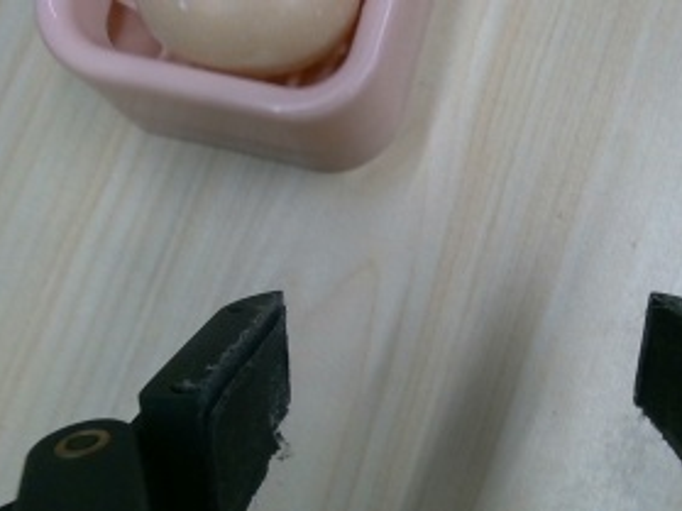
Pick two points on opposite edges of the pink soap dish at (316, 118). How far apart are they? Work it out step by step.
Actual size ~ 7.7 cm
Opposite edges: (91, 85), (409, 85)
Apparent size = 409 - 91 = 318 px
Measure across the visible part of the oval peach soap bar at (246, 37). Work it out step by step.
Actual size ~ 4.2 cm
Opposite edges: (157, 37), (343, 37)
Apparent size = 343 - 157 = 186 px
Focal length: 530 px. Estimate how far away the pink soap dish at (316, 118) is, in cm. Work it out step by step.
Depth = focal length * actual size / apparent size = 530 * 7.7 / 318 = 12.8 cm
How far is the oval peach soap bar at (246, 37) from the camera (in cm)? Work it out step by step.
Depth = focal length * actual size / apparent size = 530 * 4.2 / 186 = 12.0 cm
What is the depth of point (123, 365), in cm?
14.8
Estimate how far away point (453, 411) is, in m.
0.143
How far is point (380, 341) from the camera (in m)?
0.145
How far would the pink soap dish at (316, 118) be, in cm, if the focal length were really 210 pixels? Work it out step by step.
Depth = focal length * actual size / apparent size = 210 * 7.7 / 318 = 5.1 cm
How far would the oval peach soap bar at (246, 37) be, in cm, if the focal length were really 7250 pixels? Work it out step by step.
Depth = focal length * actual size / apparent size = 7250 * 4.2 / 186 = 163.7 cm
